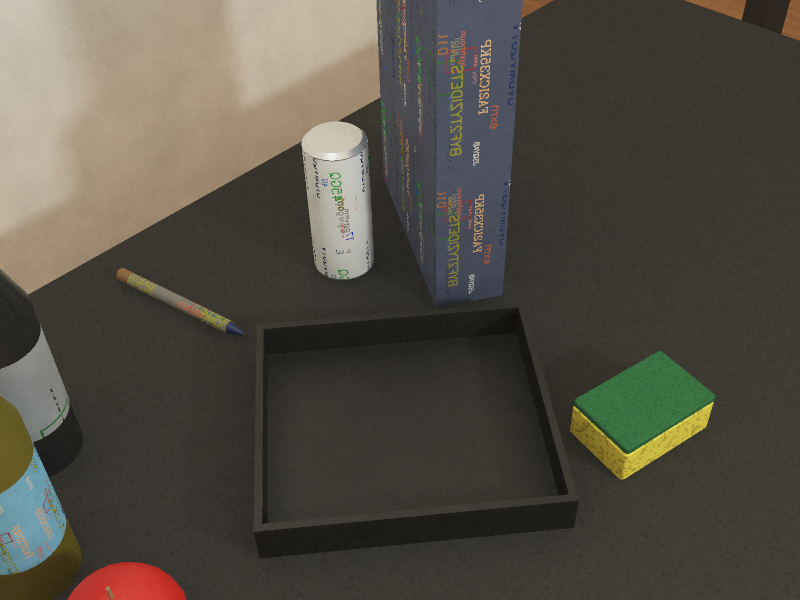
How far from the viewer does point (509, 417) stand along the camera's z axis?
729 mm

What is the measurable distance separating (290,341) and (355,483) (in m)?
0.14

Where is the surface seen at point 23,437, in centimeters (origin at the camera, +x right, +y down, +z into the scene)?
(-21.7, 7.9, 55.8)

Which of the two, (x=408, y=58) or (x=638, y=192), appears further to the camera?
(x=638, y=192)

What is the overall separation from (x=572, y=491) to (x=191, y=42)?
726 millimetres

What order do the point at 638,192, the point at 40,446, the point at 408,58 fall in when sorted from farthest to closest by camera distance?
the point at 638,192
the point at 408,58
the point at 40,446

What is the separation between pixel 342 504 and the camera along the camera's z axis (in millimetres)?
675

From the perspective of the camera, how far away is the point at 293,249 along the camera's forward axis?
88.2 cm

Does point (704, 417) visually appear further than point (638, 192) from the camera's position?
No

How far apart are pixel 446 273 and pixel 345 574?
26.8cm

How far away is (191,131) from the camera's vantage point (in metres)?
1.18

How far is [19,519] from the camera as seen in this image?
57.3 cm

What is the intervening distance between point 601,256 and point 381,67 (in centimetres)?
25.8

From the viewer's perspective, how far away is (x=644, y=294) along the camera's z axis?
82.8cm

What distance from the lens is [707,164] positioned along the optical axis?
0.96 m

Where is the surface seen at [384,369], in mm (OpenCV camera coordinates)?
(-12, 55, 768)

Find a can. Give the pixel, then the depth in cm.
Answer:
(339, 199), 78.5 cm

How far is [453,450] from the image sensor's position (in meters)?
0.71

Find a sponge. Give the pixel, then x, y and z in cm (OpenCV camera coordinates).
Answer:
(641, 414), at (17.1, 8.1, 68.5)
